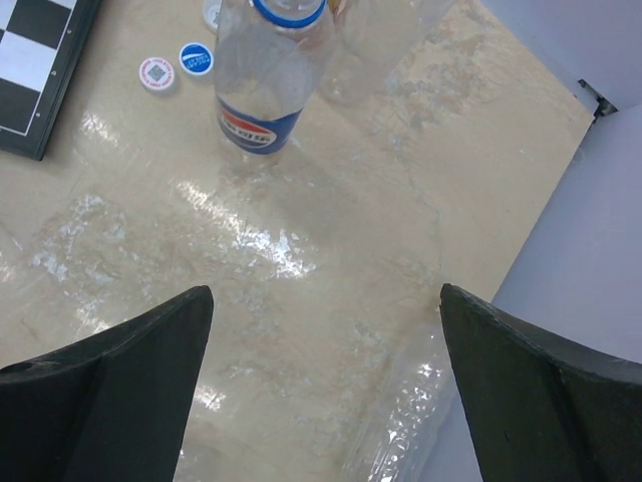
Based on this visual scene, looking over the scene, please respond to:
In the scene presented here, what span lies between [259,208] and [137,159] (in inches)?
4.38

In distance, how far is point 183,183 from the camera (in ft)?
1.138

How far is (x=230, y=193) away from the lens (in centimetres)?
35.8

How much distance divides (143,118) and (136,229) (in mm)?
96

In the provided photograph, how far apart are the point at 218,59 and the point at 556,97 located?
1.378ft

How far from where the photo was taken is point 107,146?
0.331 m

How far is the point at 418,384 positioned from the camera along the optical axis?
40.5cm

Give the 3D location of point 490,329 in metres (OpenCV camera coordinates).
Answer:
(0.042, 0.022, 0.103)

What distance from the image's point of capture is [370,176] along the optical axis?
1.297 ft

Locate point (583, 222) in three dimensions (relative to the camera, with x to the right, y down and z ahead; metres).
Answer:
(0.279, -0.027, 0.429)

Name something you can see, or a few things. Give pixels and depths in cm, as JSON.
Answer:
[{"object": "Pepsi bottle", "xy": [259, 118], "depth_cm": 22.9}]

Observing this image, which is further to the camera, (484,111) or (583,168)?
(583,168)

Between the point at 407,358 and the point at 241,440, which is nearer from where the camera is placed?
the point at 241,440

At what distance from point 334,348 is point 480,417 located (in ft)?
0.914

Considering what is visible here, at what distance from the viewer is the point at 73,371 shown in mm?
71

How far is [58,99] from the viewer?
0.303m

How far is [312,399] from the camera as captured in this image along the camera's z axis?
14.76 inches
